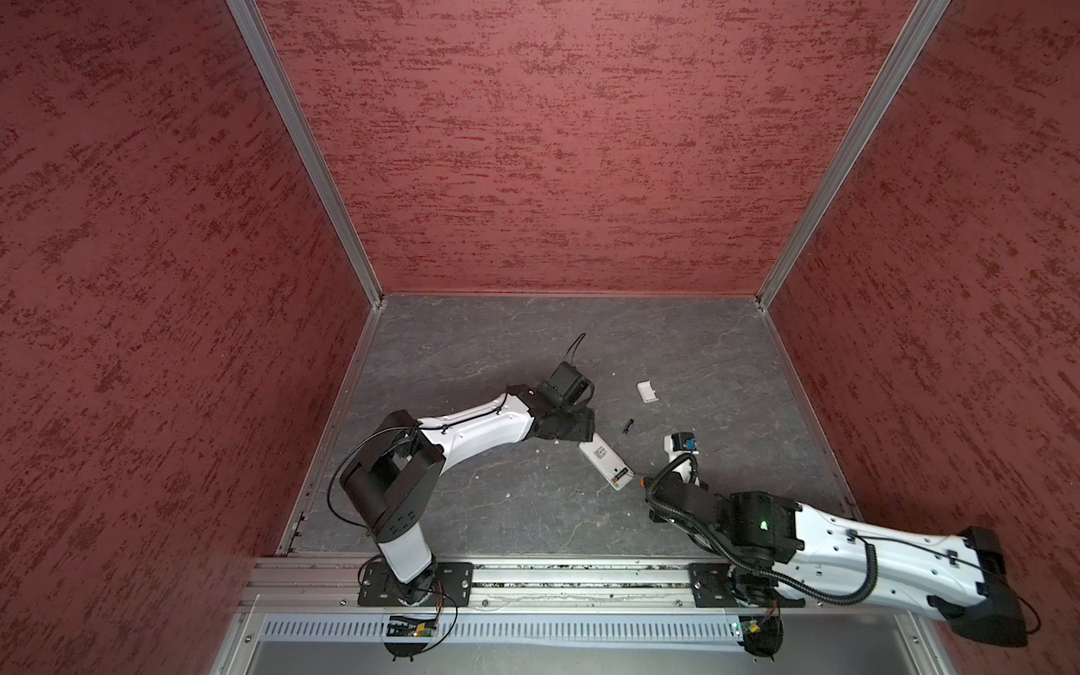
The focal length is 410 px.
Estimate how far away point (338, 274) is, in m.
1.074
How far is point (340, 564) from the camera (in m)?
0.783
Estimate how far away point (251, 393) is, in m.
0.757
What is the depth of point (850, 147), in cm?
89.8
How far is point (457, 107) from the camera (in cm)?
84.9
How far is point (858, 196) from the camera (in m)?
0.910
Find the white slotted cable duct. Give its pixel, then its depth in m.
(721, 626), 0.719 m
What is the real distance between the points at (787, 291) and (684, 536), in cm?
76.6
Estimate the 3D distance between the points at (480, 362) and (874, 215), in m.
0.962
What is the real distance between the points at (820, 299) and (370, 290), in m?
1.247
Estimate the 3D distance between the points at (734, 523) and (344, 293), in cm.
105.5
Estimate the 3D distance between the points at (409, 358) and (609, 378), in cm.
53.3
